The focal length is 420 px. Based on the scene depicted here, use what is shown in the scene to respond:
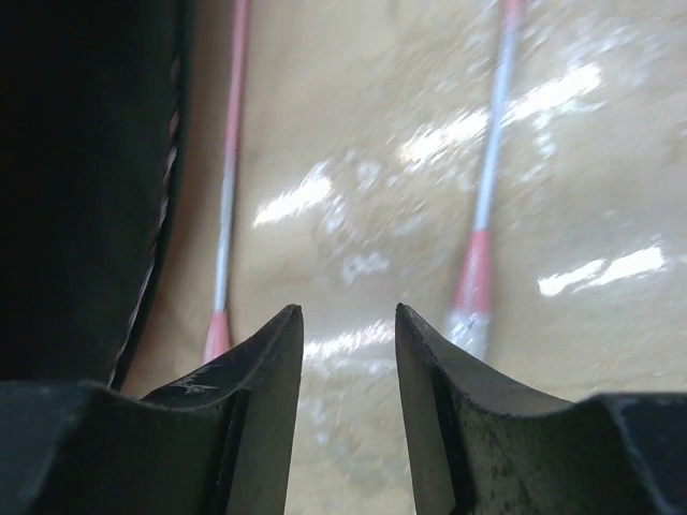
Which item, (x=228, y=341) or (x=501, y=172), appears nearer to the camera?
(x=501, y=172)

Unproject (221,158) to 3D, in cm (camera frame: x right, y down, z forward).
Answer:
(-8.3, -6.7, 26.7)

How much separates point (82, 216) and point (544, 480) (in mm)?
266

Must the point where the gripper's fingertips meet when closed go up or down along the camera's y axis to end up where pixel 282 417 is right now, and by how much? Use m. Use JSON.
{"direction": "down", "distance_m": 0.021}

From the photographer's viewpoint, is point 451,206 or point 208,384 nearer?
point 208,384

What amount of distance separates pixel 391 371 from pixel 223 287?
124mm

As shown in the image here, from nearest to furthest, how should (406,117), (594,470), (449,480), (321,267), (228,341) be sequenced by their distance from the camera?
(594,470)
(449,480)
(406,117)
(321,267)
(228,341)

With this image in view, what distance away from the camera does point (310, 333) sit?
0.28 metres

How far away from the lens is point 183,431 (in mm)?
47

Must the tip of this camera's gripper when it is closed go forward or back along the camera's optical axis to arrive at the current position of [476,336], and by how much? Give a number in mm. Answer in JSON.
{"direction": "forward", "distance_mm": 73}

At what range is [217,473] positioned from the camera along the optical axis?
0.06 meters

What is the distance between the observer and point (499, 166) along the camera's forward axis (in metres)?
0.22

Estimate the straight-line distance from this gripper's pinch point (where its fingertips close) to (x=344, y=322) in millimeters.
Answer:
119

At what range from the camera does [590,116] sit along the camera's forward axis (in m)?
0.21

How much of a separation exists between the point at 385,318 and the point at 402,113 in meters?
0.12

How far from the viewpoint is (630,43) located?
196 millimetres

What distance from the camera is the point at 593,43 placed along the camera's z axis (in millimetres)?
200

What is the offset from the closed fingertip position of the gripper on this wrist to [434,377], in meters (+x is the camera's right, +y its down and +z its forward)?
(0.018, 0.005, -0.065)

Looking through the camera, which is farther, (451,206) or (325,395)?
(325,395)

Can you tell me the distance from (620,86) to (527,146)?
48 mm

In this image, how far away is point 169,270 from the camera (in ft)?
0.96

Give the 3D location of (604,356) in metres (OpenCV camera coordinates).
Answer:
(0.136, 0.050, 0.225)

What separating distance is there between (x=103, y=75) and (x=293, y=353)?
0.652 ft

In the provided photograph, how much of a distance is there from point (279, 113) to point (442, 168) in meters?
0.10

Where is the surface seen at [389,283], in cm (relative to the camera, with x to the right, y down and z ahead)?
(2.2, 1.2, 25.3)

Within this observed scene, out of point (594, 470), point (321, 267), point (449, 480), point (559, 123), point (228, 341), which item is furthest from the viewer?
point (228, 341)

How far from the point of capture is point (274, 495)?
0.314 feet
